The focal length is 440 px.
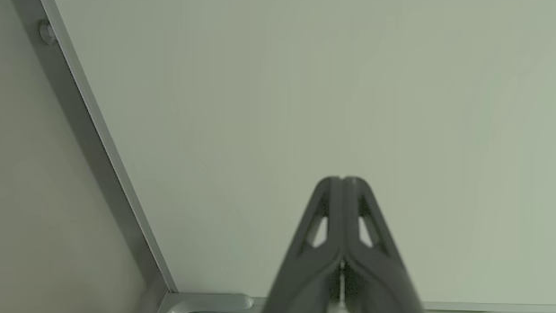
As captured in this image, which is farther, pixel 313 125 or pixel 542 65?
pixel 313 125

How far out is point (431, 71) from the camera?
56.1 cm

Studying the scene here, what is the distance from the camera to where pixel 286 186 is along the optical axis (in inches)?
28.54

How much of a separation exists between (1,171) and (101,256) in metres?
0.26

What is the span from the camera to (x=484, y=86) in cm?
55.4

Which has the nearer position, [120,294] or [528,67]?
[528,67]

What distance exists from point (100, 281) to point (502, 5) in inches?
30.87

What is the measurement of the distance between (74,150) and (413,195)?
1.861 feet

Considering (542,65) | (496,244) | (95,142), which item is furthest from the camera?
(95,142)

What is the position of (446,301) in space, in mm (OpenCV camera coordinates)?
(333, 285, 817)

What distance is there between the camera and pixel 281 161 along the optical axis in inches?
27.42

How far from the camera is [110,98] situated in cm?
69.0

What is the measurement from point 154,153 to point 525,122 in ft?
1.86

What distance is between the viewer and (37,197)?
68.6cm

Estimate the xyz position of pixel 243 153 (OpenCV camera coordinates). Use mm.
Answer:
(-51, -6, 702)

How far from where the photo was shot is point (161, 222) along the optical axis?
32.52 inches

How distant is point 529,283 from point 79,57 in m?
0.84

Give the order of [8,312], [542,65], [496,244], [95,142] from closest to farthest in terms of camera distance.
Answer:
[542,65] < [8,312] < [496,244] < [95,142]

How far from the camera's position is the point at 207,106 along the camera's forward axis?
66.4 centimetres

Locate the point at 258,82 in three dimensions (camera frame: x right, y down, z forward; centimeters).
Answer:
(-2.5, -10.5, 62.4)

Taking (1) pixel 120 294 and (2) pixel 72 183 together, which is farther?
(1) pixel 120 294

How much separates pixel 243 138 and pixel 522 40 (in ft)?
1.35

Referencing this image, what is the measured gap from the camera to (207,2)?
0.57m
